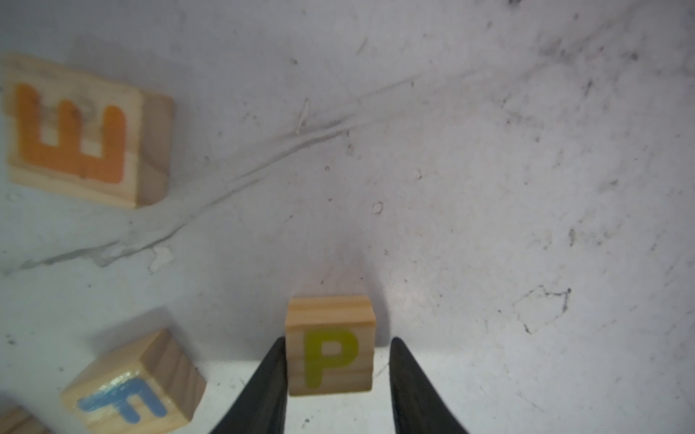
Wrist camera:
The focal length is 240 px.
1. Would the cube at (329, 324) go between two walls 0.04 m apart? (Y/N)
Y
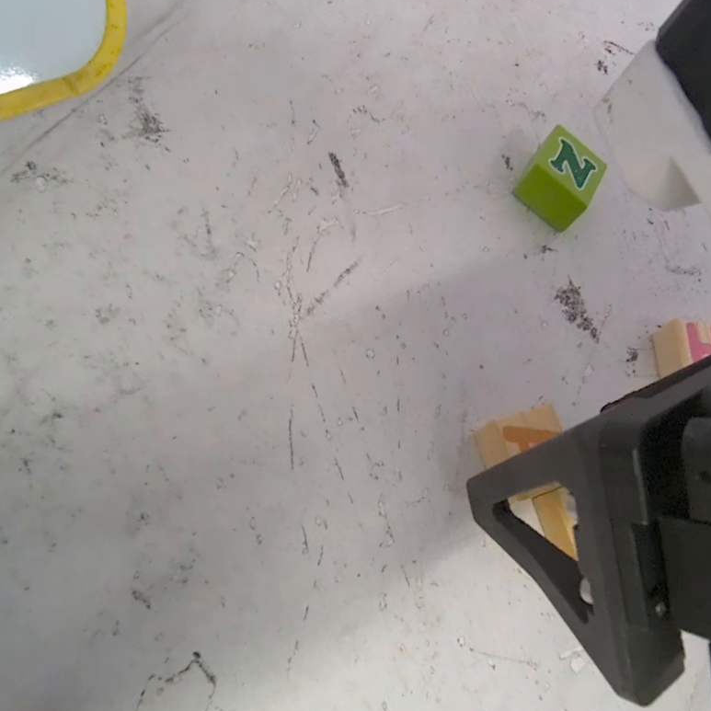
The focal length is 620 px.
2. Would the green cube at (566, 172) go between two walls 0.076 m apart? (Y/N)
Y
